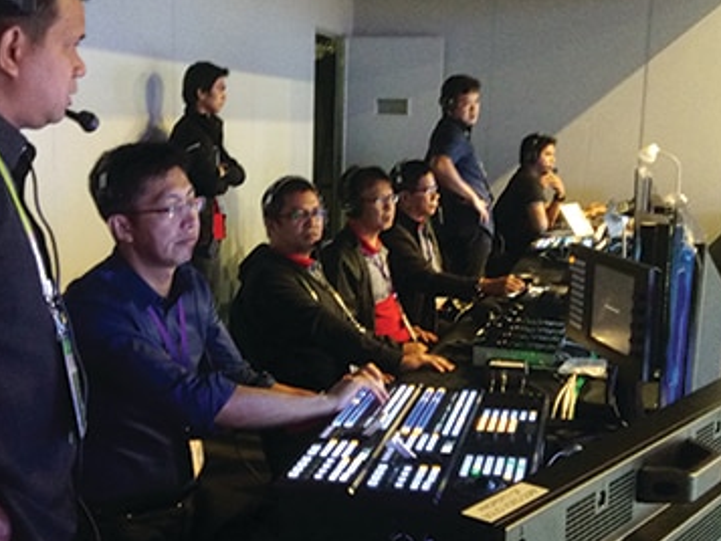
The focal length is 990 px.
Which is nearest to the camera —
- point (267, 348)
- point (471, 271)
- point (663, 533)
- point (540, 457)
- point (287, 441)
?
point (663, 533)

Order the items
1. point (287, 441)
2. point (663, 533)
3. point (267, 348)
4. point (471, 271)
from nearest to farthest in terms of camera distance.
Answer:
point (663, 533) < point (287, 441) < point (267, 348) < point (471, 271)

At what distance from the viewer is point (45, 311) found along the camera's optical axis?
1292 mm

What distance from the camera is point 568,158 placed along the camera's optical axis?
7236 millimetres

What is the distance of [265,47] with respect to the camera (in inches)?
222

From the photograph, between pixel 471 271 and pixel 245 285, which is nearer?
pixel 245 285

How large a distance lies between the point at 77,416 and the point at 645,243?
0.97m

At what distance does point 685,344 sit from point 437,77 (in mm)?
5842

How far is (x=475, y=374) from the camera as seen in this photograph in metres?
2.37

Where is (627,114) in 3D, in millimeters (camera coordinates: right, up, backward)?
(1877, 1106, -7135)

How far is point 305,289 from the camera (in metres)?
2.59

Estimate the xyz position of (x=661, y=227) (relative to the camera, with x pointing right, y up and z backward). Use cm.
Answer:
(49, 7, -164)

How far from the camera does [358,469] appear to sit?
1417 mm

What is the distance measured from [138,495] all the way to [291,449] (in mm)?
561

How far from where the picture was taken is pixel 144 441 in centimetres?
170

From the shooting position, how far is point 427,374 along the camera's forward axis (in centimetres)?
242

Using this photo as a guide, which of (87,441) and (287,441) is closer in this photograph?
(87,441)

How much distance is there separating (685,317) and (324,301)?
1.16 meters

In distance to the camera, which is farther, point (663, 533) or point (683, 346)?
point (683, 346)

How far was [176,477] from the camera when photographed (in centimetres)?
172

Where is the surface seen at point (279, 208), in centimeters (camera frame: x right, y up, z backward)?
(-21, 16, -257)

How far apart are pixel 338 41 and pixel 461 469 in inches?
246

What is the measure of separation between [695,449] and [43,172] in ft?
9.89
